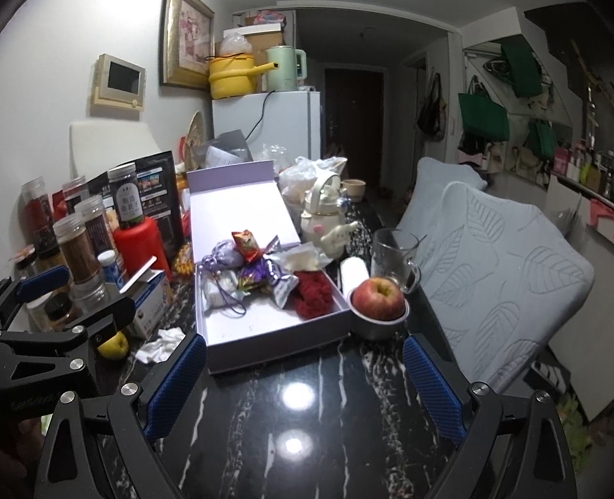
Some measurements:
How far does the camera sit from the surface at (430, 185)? 90.7 cm
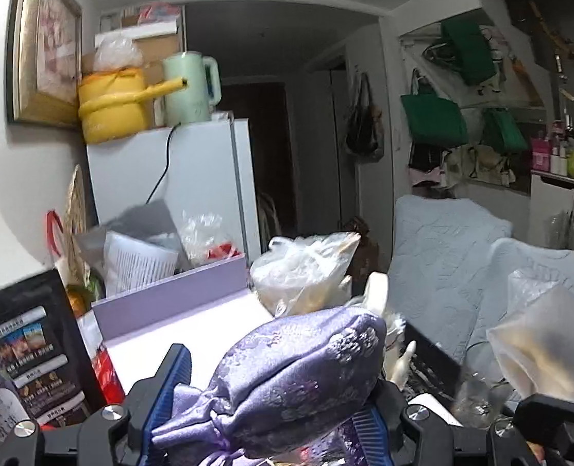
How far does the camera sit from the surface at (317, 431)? 7.1 cm
